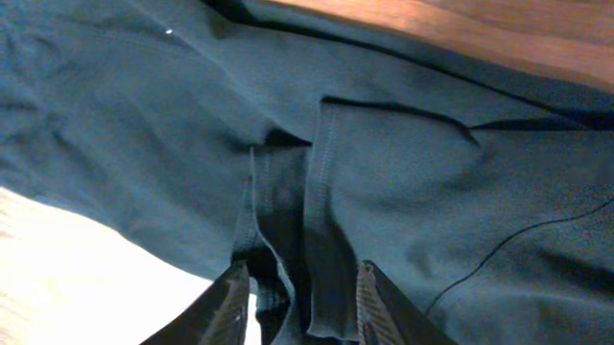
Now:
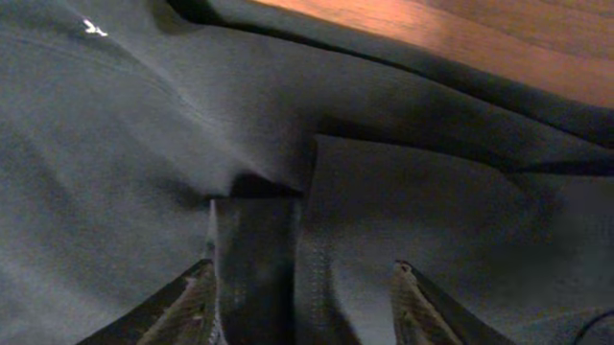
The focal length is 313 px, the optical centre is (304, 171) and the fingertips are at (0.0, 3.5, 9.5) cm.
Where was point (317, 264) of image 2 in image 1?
[321, 190]
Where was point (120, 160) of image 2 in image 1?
[192, 121]
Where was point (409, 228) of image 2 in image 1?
[383, 168]
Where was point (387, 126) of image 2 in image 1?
[373, 96]
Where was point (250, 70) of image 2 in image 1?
[273, 58]
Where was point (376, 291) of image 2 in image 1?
[360, 210]
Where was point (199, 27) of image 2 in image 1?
[238, 29]
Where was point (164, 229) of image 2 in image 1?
[222, 166]
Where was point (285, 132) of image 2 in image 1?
[298, 101]
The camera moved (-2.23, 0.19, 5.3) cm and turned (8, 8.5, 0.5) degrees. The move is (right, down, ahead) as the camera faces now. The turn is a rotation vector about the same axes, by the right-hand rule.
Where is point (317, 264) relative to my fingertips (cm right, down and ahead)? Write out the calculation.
Match in image 1: (321, 190)
Lens distortion: small
Corrected for the turn = (321, 190) rotated by (-8, -8.5, -0.5) degrees = (275, 235)
Disparity in x = 275 − 317 = -42 px
Pixels from centre = 275 − 304 = -29 px
Depth = (focal length × move right − pixels from centre × move ahead) ÷ disparity = (313 × (-2.23) − (-29) × 5.3) ÷ (-42) = (-697.99 − (-153.7)) ÷ (-42) = -544.29 ÷ (-42) = 13.0 cm
Right of the camera = (x − centre x) × depth ÷ focal length = (317 − 304) × 13.0 ÷ 313 = 0.5 cm
Down from the camera = (y − centre y) × depth ÷ focal length = (264 − 171) × 13.0 ÷ 313 = 3.9 cm
From the fingertips = (right, down, depth) − fingertips = (0.5, 3.9, 13.0) − (0.0, 3.5, 9.5) = (0.5, 0.4, 3.5) cm
Between the fingers? no
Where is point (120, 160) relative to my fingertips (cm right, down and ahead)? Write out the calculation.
Match in image 1: (192, 121)
Lens distortion: small, but the point shifts too little to triangulate reliably
Estimated depth ≈ 13.4 cm
Right of the camera = (x − centre x) × depth ÷ focal length = (120 − 304) × 13.4 ÷ 313 = -7.9 cm
Down from the camera = (y − centre y) × depth ÷ focal length = (160 − 171) × 13.4 ÷ 313 = -0.5 cm
From the fingertips = (right, down, depth) − fingertips = (-7.9, -0.5, 13.4) − (0.0, 3.5, 9.5) = (-7.9, -4.0, 3.9) cm
Between the fingers? no
